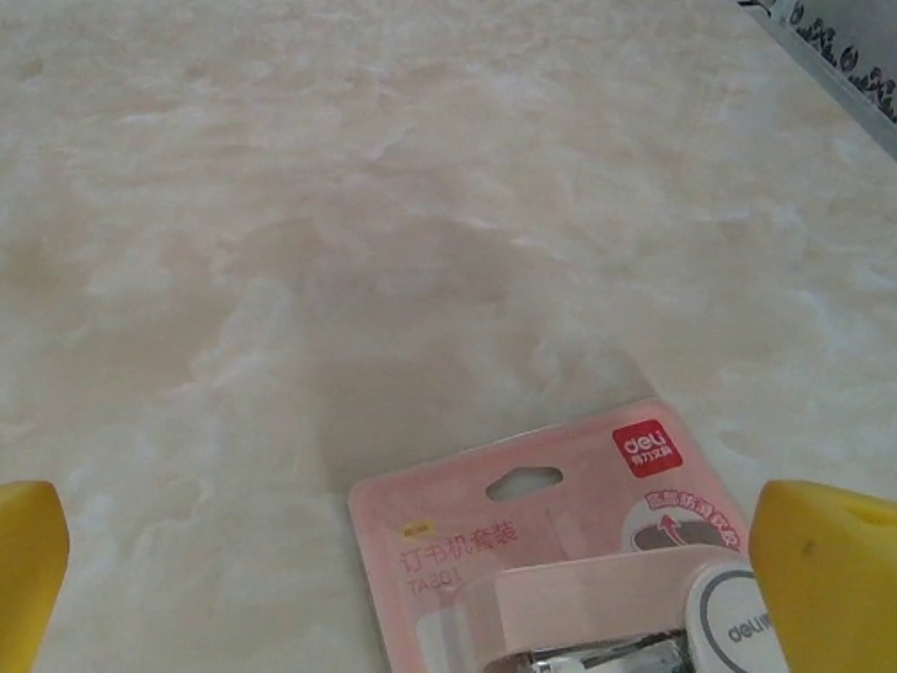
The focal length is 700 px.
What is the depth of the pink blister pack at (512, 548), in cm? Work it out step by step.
Physical span ~ 9.6 cm
Edge pixels: (372, 589), (721, 487)
Span in the image = sqrt((721 - 372)**2 + (589 - 487)**2) = 364 px
Depth = focal length * physical span / span in the image = 700 * 9.6 / 364 = 18.5 cm
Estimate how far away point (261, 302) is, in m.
0.23
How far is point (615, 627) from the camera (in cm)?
13.9
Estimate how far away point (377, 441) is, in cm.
19.8
